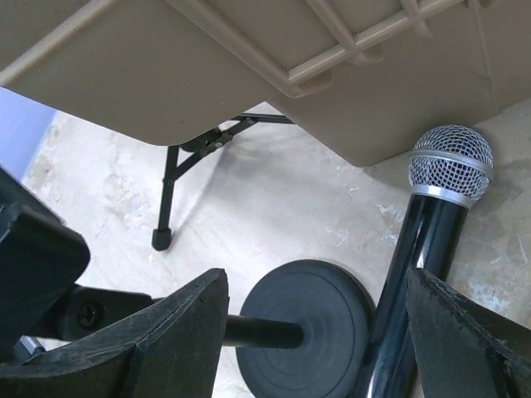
Tell me the along-axis distance from the gripper's tips to the microphone at (452,154). Round it. 11 cm more.
Tell me whether the microphone at (452,154) is left or right of the end effector. Right, judging by the image.
